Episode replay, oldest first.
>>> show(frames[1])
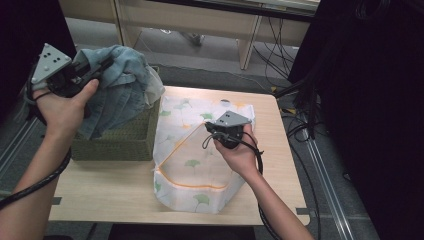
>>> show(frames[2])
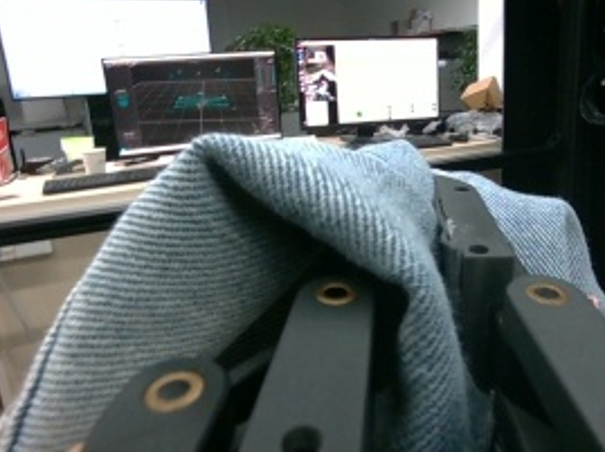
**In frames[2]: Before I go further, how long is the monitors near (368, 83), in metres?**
~0.58 m.

